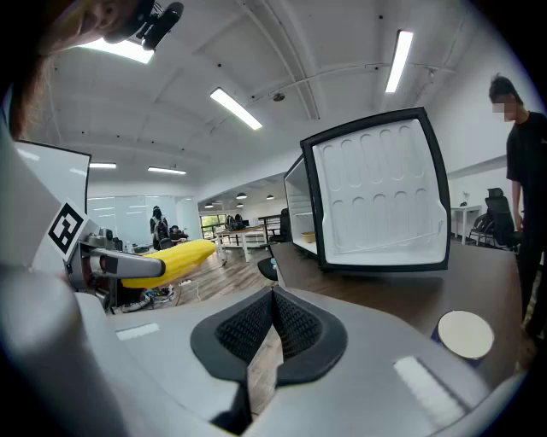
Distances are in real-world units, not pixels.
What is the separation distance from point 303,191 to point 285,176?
0.540 ft

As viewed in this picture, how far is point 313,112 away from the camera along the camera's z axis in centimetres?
281.1

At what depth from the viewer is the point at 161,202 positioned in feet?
13.50

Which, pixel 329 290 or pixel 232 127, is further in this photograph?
pixel 232 127

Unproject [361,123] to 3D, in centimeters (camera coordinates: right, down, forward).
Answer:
(28.1, -30.7, 30.5)

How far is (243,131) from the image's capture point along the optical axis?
10.918ft

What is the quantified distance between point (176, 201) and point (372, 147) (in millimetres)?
6136

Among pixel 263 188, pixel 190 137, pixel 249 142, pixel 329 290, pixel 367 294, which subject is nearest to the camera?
pixel 367 294

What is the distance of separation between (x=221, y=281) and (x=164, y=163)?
458.6 cm

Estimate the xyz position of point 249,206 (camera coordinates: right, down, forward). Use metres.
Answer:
(-0.955, -0.559, 5.189)

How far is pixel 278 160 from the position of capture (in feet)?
11.95

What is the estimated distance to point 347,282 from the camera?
36.3 cm

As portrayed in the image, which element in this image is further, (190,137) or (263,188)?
(263,188)

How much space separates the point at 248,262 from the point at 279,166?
9.334 feet

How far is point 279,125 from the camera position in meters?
3.41

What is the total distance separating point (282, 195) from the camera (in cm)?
472.6

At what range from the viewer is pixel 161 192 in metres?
4.05

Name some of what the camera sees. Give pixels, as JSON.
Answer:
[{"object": "corn", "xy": [175, 259]}]
